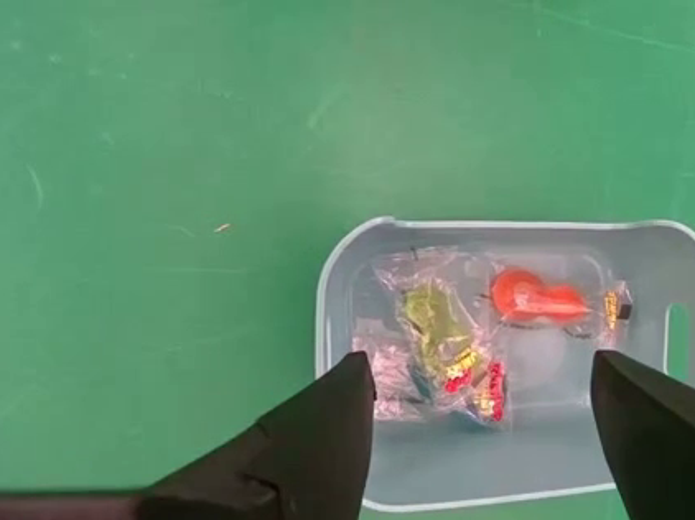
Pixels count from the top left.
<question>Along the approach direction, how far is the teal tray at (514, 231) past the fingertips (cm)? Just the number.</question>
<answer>11.8</answer>
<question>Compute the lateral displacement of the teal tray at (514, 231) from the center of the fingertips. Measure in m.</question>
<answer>right: 0.025</answer>
